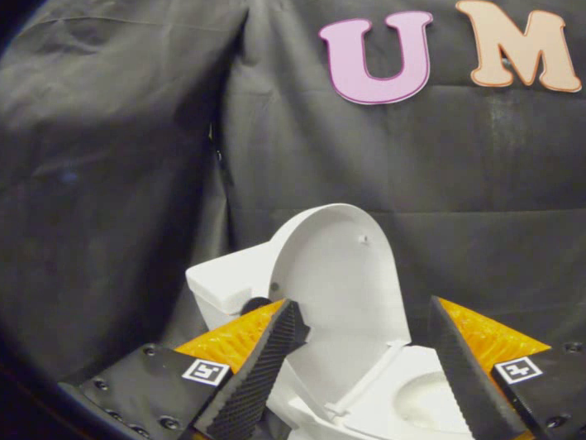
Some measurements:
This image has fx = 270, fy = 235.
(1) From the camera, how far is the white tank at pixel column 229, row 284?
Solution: 32.7 cm
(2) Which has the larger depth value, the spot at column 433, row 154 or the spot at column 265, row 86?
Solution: the spot at column 265, row 86
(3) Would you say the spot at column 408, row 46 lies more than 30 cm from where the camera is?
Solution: yes
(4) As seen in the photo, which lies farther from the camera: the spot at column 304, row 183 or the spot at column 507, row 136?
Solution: the spot at column 304, row 183
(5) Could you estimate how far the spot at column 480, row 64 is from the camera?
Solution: 42.4 cm
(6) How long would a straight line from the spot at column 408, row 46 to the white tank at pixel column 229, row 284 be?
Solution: 70.9 cm
